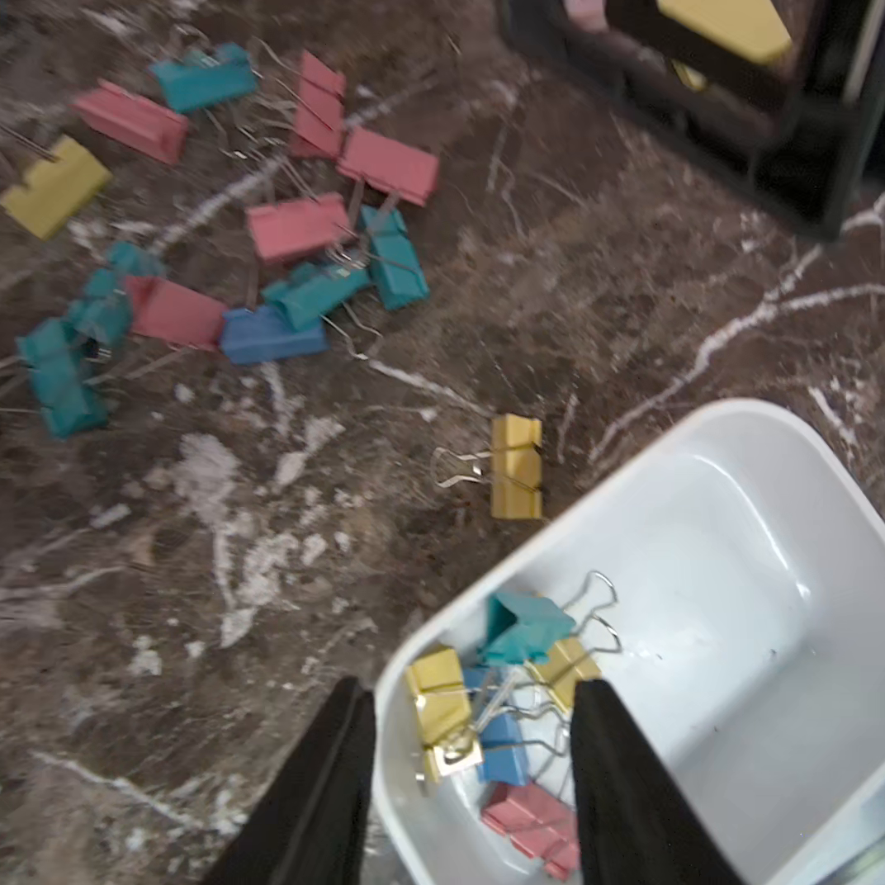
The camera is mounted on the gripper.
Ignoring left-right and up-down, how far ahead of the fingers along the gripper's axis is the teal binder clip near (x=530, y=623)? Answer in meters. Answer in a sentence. The forward distance from the fingertips along the gripper's axis to the teal binder clip near (x=530, y=623) is 0.12 m.
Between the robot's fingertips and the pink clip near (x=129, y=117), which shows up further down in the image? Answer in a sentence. In the image, the robot's fingertips appear further down.
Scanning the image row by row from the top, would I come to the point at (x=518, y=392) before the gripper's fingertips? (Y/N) Y.
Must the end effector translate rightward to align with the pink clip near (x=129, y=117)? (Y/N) N
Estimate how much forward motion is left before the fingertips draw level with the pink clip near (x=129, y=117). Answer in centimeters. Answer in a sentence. The approach-axis offset between the TCP and the pink clip near (x=129, y=117) is 28 cm.
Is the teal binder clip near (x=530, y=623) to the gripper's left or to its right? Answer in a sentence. The lateral correction needed for the teal binder clip near (x=530, y=623) is to the right.
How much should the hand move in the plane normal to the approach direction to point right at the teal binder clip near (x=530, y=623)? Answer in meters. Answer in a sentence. The alignment correction needed for the teal binder clip near (x=530, y=623) in gripper coordinates is 0.03 m to the right and 0.11 m down.
